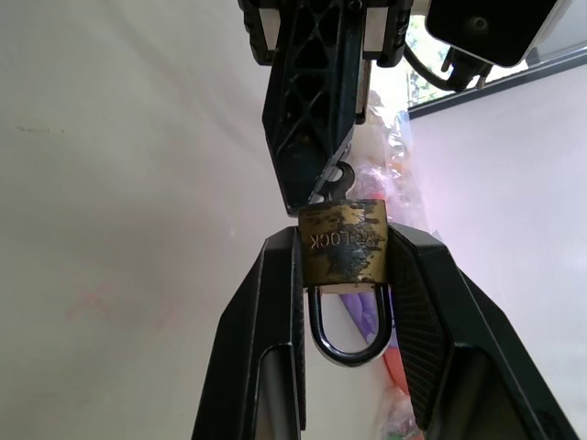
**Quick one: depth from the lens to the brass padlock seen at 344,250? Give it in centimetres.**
8.9 centimetres

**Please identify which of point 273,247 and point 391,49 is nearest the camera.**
point 273,247

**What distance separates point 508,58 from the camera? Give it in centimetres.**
13.5 centimetres

